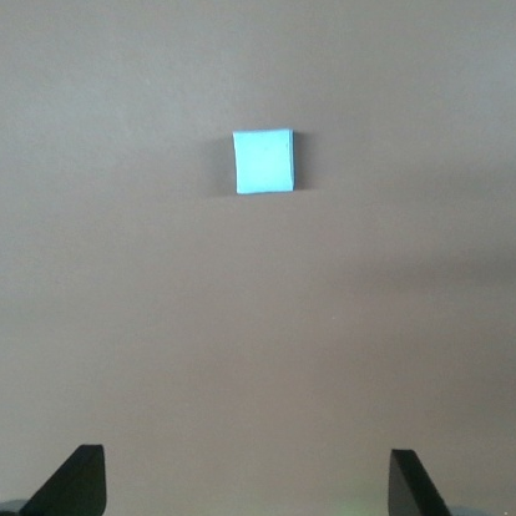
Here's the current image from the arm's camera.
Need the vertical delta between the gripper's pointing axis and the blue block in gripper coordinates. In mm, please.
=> 177 up
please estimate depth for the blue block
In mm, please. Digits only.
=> 488
